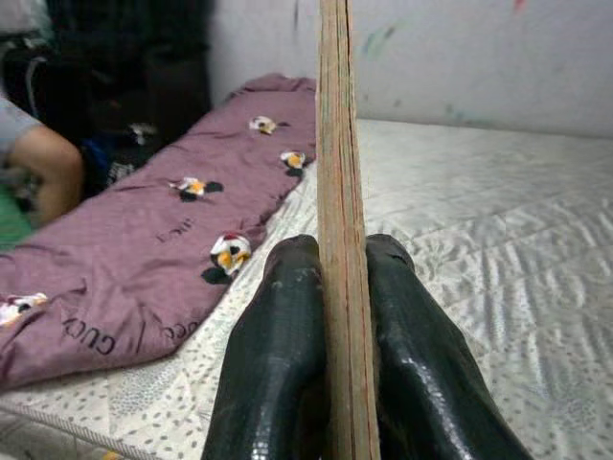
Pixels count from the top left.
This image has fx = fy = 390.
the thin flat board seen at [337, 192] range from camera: 8 cm
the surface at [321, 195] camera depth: 9 cm
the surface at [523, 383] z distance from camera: 52 cm
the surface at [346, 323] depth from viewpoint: 7 cm
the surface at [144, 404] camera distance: 51 cm
